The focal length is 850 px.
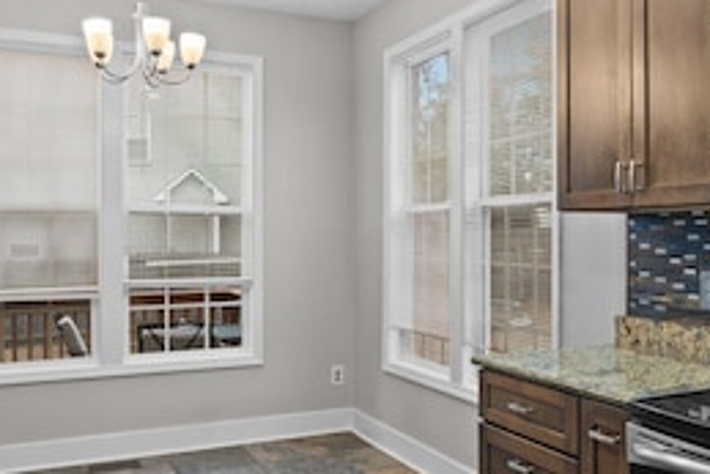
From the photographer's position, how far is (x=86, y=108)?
5.05m

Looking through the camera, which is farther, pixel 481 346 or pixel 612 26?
pixel 481 346

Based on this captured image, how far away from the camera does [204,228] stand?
5328 millimetres

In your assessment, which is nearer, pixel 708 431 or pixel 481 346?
pixel 708 431

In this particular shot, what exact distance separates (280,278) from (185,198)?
755 mm

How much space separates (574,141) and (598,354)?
0.69 meters

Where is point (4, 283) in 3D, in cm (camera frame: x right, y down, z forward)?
(-190, 26, 491)

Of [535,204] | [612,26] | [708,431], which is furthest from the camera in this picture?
[535,204]

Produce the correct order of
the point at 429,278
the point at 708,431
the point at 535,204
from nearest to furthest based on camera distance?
1. the point at 708,431
2. the point at 535,204
3. the point at 429,278

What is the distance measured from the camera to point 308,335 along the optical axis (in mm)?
5464

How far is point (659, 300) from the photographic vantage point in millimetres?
2773

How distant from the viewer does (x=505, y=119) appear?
12.7 ft

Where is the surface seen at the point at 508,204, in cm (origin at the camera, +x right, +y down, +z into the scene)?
(71, -15, 381)

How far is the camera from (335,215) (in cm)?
553

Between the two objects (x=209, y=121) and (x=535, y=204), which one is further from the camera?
(x=209, y=121)

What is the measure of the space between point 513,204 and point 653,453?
202cm

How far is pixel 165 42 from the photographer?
12.2 ft

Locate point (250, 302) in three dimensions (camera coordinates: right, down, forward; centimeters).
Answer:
(-63, 41, 541)

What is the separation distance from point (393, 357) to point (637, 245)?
2.35 metres

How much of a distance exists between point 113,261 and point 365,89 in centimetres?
182

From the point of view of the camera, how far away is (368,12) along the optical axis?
527 centimetres

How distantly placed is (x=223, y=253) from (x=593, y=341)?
285cm

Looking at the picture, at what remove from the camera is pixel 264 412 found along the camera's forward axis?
535 centimetres
